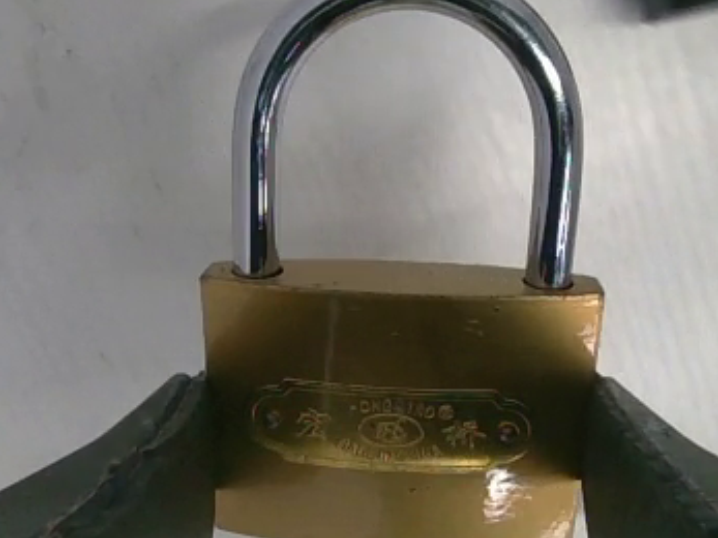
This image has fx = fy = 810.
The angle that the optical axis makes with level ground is 78°.
